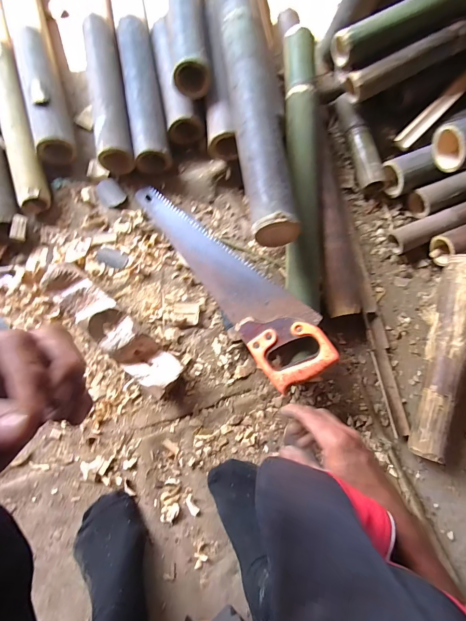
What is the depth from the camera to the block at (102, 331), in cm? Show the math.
Opposite edges: (47, 267), (172, 383)
True span across the view ≈ 30.8 cm
Apparent span = √((172 − 47)² + (383 − 267)²) = 171 px
Focal length ≈ 340 px
Depth = focal length × true span ÷ apparent span = 340 × 30.8 ÷ 171 = 61.2 cm
